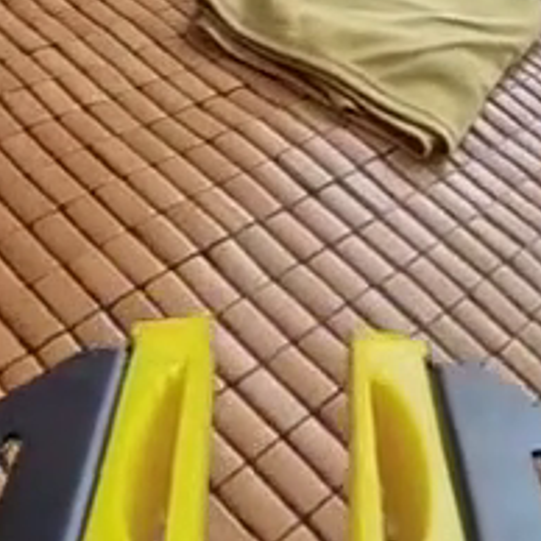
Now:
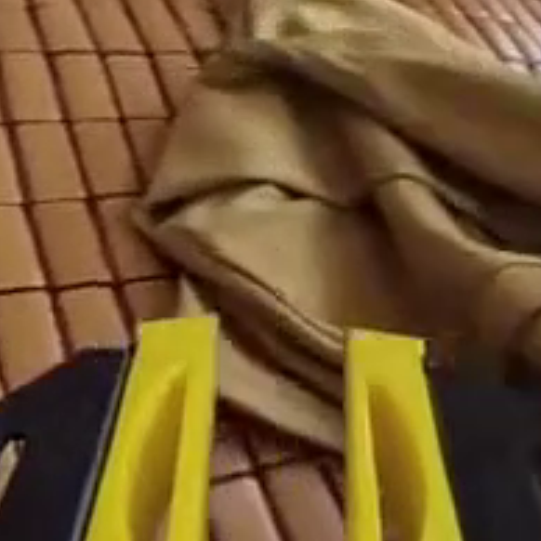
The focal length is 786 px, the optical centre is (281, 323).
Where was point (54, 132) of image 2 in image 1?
out of view
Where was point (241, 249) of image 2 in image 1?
out of view
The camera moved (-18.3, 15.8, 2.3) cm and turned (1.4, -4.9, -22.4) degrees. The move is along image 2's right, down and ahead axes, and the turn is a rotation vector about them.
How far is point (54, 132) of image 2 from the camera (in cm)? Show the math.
In image 1: out of view, so can't triangulate
Depth by eye ≈ 38.8 cm
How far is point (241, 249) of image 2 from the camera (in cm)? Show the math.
In image 1: out of view, so can't triangulate
Depth by eye ≈ 36.2 cm
